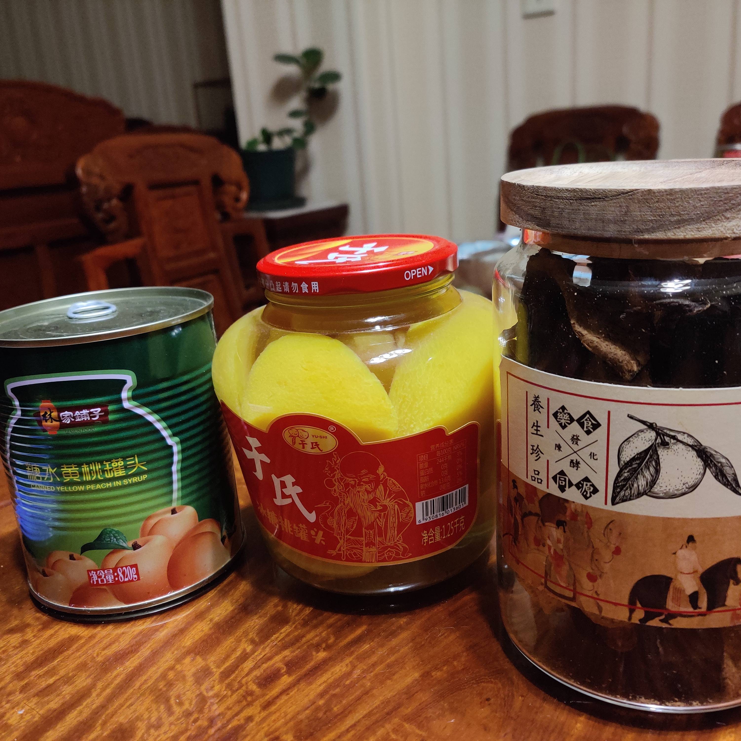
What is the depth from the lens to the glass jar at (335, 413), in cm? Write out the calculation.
Opposite edges: (354, 235), (354, 593)
Actual size across the view ≈ 16.5 cm
Size in pixels = 593 - 235 = 358 px
Focal length ≈ 770 px
Depth = focal length × actual size / size in pixels = 770 × 16.5 / 358 = 35.5 cm
